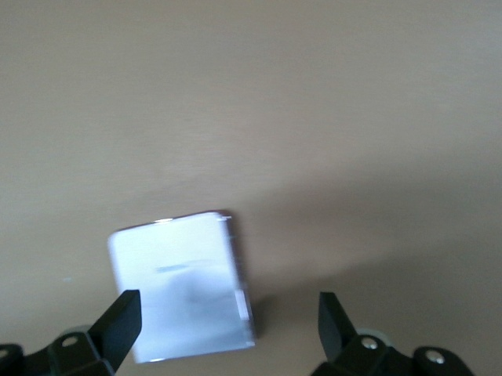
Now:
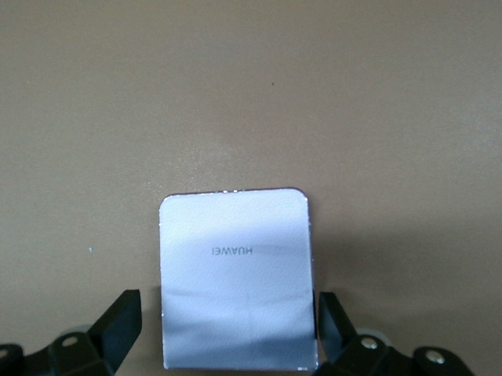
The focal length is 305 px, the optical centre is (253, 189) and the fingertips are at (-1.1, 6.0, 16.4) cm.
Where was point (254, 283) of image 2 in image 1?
[193, 291]
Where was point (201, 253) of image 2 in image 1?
[148, 273]
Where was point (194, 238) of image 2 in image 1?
[140, 263]
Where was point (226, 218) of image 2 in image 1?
[162, 243]
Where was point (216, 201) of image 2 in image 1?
[153, 231]
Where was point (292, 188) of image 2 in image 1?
[211, 211]
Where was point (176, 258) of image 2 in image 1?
[130, 280]
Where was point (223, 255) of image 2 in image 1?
[165, 273]
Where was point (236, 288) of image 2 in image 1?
[180, 296]
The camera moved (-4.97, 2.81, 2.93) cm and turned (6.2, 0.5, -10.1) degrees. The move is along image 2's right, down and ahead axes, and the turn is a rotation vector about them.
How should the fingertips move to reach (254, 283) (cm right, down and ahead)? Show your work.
In image 1: (193, 291)
Lens distortion: small
Without the rotation = (193, 291) rotated by (-6.2, -0.5, 10.1) degrees = (167, 316)
Parallax in x = 167 - 254 = -87 px
Pixels from centre = 167 - 253 = -86 px
Depth = (focal length · move right - pixels from centre · move ahead) / parallax = (305 · (-4.97) - (-86) · 2.93) / (-87) = (-1515.85 - (-251.98)) / (-87) = -1263.87 / (-87) = 14.5 cm
Right of the camera = (x - centre x) · depth / focal length = (254 - 253) · 14.5 / 305 = 0.0 cm
Down from the camera = (y - centre y) · depth / focal length = (283 - 189) · 14.5 / 305 = 4.5 cm
From the fingertips = (right, down, depth) - fingertips = (0.0, 4.5, 14.5) - (-1.1, 6.0, 16.4) = (1.1, -1.5, -1.9) cm
Between the fingers? maybe
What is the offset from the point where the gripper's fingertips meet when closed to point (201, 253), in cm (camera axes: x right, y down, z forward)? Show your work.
In image 1: (148, 273)
Lens distortion: small
Without the rotation = (148, 273) rotated by (-6.2, -0.5, 10.1) degrees = (125, 289)
Parallax in x = 125 - 201 = -76 px
Pixels from centre = 125 - 253 = -128 px
Depth = (focal length · move right - pixels from centre · move ahead) / parallax = (305 · (-4.97) - (-128) · 2.93) / (-76) = (-1515.85 - (-375.04)) / (-76) = -1140.81 / (-76) = 15.0 cm
Right of the camera = (x - centre x) · depth / focal length = (201 - 253) · 15.0 / 305 = -2.6 cm
Down from the camera = (y - centre y) · depth / focal length = (253 - 189) · 15.0 / 305 = 3.1 cm
From the fingertips = (right, down, depth) - fingertips = (-2.6, 3.1, 15.0) - (-1.1, 6.0, 16.4) = (-1.5, -2.9, -1.4) cm
Between the fingers? no
